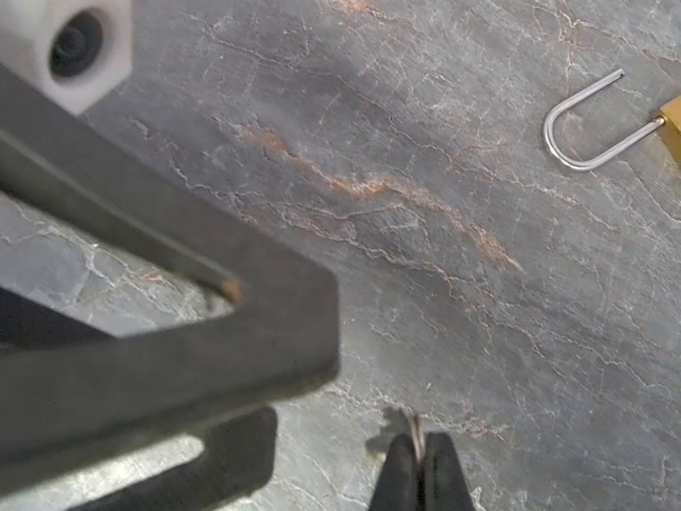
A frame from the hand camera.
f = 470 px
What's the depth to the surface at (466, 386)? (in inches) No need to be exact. 10 in
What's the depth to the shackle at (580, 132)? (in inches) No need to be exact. 11 in
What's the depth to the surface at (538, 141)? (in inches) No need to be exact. 11 in
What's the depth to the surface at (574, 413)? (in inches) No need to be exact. 10 in
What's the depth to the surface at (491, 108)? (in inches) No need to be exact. 11 in
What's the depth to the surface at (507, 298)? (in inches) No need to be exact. 10 in
